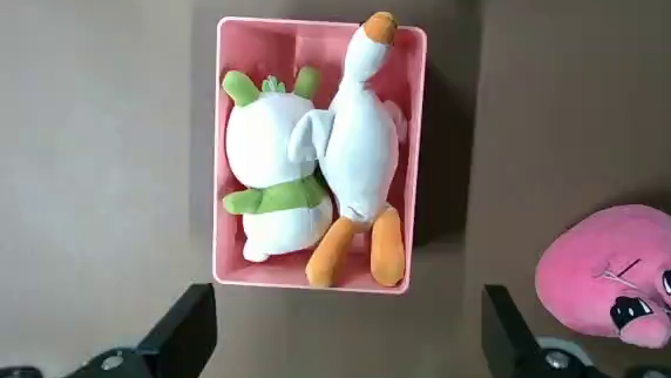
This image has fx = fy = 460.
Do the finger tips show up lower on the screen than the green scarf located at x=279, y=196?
yes
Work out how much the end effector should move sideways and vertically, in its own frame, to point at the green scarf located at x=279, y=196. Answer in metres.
0.108 m to the left, 0.069 m down
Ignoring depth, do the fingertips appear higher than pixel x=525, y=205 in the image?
no
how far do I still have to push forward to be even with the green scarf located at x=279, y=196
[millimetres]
378 mm
